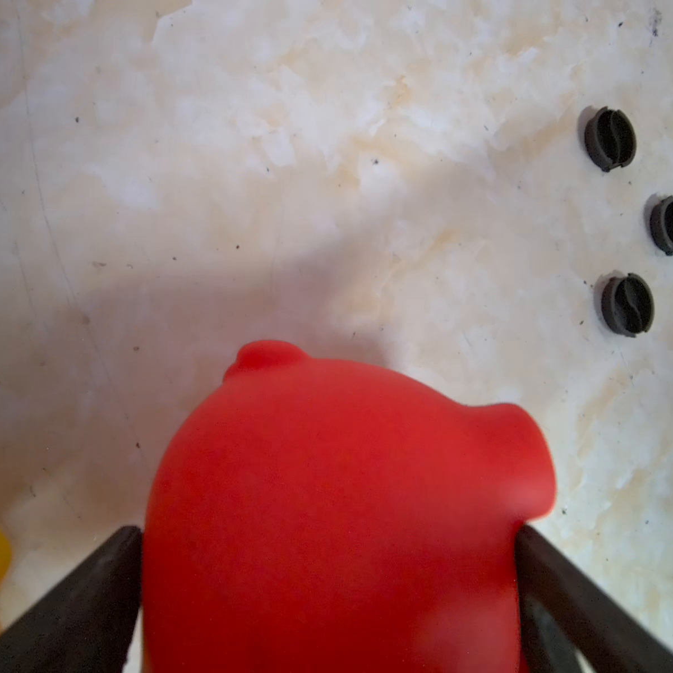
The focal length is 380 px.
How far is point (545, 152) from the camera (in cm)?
22.2
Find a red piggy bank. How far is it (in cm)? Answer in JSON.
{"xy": [344, 498], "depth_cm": 7.5}
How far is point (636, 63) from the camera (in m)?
0.253
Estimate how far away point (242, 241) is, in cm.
16.4
